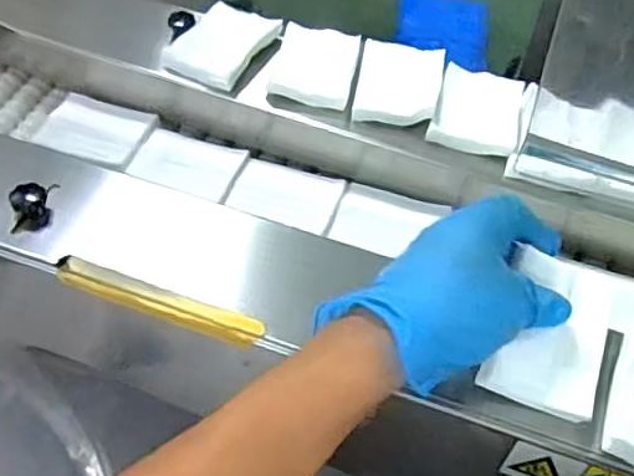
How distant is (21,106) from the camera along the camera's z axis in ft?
2.200

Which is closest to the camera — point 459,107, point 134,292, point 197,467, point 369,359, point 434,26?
point 197,467

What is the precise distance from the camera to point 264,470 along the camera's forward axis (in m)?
0.308

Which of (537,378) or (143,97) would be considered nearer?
(537,378)

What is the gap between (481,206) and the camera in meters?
0.404

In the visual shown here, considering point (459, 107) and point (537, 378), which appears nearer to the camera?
point (537, 378)

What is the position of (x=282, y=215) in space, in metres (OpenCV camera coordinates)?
(-0.028, -0.018, 0.575)

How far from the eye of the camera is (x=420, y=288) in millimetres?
351

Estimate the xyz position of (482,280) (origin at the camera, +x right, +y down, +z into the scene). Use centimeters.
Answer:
(8.9, 2.3, 37.5)

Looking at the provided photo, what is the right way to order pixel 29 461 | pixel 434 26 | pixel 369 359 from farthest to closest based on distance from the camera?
pixel 434 26 → pixel 29 461 → pixel 369 359

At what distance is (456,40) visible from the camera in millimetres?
1002

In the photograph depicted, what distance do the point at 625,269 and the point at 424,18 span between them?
0.571m

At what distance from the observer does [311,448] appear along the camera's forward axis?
320 mm

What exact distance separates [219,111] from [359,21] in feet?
6.348

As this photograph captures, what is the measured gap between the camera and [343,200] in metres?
0.594

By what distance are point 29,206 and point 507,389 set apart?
342mm

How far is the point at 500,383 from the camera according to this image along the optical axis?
0.407m

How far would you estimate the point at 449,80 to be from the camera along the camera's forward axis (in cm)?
59.3

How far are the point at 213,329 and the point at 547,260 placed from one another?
0.706 feet

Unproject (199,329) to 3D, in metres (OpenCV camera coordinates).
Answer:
(-0.075, 0.059, 0.452)

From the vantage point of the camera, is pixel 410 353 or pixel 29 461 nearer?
pixel 410 353

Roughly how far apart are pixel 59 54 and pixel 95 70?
3.8cm

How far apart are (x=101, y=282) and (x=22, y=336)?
415 millimetres
